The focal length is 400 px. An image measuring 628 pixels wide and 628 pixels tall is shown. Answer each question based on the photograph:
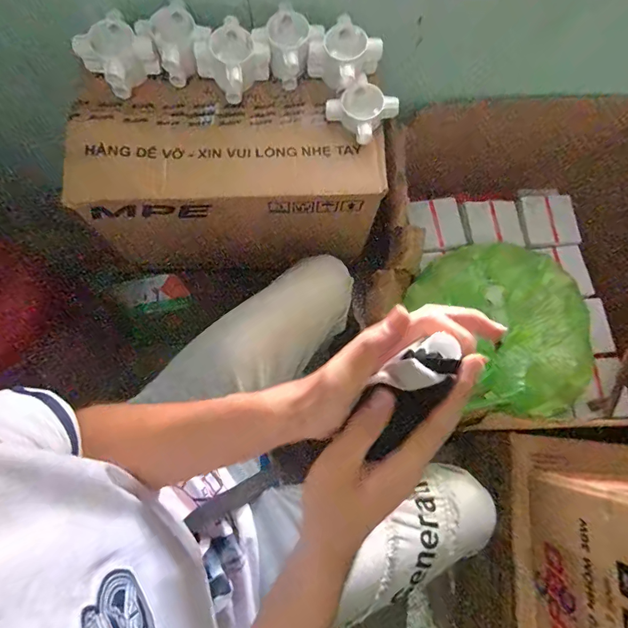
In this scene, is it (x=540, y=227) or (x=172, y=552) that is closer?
(x=172, y=552)

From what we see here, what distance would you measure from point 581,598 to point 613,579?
0.06 meters

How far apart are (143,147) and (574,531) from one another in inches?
31.98

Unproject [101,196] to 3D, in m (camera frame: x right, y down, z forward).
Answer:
(-0.304, -0.167, 0.570)

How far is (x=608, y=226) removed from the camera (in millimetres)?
838

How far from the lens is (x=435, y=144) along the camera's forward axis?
84.7 cm

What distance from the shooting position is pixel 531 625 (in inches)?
23.12

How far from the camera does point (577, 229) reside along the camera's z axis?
872 millimetres

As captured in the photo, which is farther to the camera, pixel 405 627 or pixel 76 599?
pixel 405 627

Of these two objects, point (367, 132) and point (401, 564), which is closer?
point (401, 564)

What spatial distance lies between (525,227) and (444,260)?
230 mm

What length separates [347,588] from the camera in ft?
1.65

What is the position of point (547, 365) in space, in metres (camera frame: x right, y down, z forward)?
(0.368, 0.081, 0.629)

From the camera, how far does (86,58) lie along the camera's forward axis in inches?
22.75

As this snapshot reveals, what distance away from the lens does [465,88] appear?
0.76m

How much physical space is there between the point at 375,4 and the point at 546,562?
0.88 metres

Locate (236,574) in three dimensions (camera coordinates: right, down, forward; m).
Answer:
(-0.090, 0.304, 0.467)

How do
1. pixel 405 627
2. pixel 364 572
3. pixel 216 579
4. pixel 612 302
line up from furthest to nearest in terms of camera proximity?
pixel 405 627 > pixel 612 302 > pixel 364 572 > pixel 216 579

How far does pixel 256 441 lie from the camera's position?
0.34 m

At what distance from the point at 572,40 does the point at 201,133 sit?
65.0 cm

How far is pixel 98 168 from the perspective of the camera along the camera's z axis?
57.2 centimetres

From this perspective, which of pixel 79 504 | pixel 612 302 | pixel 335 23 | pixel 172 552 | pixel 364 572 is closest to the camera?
pixel 79 504

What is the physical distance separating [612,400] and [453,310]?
67.4 cm
